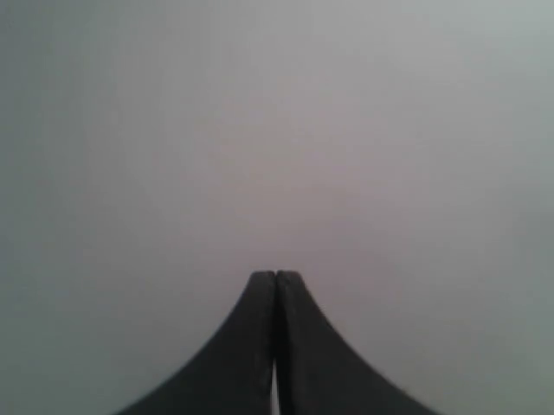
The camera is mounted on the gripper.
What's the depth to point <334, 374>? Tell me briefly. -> About 70 millimetres.
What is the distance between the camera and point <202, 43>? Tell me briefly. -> It's roughly 367 millimetres from the lens.
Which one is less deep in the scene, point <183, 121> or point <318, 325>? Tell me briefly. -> Point <318, 325>, by the look of it.
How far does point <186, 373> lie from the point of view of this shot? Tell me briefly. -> Approximately 68 millimetres.
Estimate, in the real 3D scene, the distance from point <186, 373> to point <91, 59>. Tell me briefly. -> About 353 millimetres.
